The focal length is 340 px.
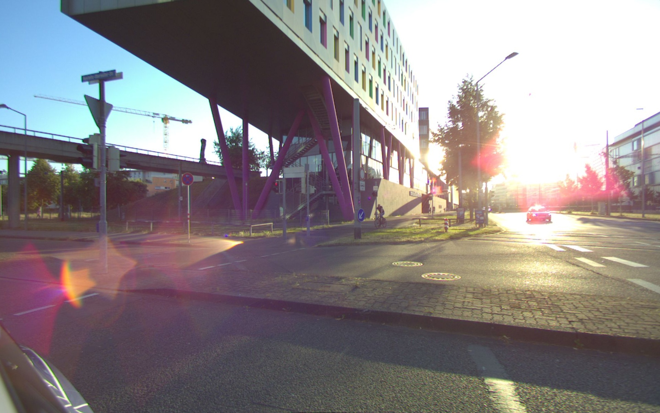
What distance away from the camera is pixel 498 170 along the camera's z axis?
3233 centimetres

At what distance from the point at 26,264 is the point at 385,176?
41.8 metres

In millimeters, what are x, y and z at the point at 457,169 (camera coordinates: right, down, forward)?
(11945, -3145, 30921)

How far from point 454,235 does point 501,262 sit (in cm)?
810

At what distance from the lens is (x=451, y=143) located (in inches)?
1231

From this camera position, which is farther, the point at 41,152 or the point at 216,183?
the point at 216,183

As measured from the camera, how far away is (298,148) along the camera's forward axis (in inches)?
1573

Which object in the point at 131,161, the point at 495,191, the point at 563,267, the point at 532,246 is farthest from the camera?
the point at 131,161

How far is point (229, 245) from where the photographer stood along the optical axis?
15738mm

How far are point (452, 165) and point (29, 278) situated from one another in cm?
2991

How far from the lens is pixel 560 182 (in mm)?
58901

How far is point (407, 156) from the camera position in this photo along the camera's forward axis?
6530 centimetres

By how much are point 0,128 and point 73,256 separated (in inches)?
903

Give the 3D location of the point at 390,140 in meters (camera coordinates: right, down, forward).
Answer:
(9.50, -9.10, 49.82)

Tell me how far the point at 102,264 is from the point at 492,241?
12.6 m

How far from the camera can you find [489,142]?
95.9 feet

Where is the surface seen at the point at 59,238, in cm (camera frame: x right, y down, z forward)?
(-1513, 183, 1955)

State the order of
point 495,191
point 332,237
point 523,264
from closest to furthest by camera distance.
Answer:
point 523,264, point 332,237, point 495,191

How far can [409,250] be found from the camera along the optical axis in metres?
10.8

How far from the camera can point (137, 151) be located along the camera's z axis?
35.9 metres

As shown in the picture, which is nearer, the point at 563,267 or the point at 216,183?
the point at 563,267

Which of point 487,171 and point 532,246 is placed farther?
point 487,171

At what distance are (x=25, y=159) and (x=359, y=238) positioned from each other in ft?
84.8
